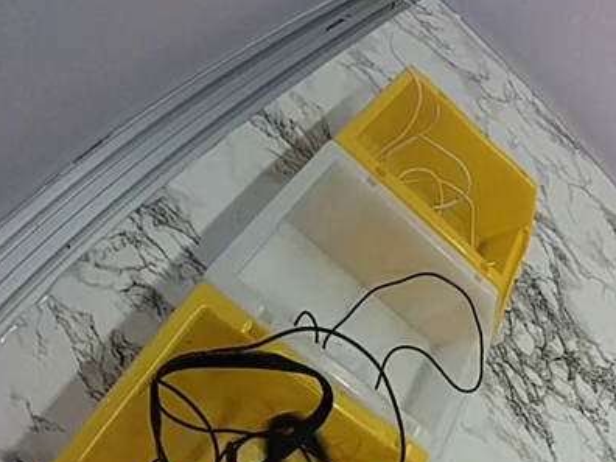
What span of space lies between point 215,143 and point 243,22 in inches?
5.19

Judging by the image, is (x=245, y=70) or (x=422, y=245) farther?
(x=245, y=70)

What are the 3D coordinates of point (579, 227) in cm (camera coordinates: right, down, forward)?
(30.2, -0.5, 53.2)

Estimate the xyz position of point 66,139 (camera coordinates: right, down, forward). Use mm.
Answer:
(-165, -62, 330)

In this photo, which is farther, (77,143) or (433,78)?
(433,78)

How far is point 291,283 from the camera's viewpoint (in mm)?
344

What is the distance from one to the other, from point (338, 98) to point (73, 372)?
0.303m

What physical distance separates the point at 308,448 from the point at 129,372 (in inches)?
5.01

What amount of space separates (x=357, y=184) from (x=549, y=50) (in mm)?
450

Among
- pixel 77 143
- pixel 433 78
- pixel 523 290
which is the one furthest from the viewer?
pixel 433 78

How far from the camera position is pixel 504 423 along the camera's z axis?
14.52 inches

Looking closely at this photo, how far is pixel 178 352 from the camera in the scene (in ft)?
0.736

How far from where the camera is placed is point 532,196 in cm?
38.8

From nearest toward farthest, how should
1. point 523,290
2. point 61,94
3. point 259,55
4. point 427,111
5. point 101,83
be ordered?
point 61,94 → point 101,83 → point 427,111 → point 523,290 → point 259,55

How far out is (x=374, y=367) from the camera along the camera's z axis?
1.118 ft

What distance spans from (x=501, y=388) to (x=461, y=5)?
492 millimetres

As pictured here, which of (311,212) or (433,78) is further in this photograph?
(433,78)

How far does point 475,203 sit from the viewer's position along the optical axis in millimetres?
417

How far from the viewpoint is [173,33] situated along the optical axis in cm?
34.6

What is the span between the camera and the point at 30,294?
0.922 feet

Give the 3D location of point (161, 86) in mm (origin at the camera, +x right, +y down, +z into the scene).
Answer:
(-119, -114, 400)

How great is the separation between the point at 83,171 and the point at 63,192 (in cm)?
2.3

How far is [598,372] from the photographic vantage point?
444mm
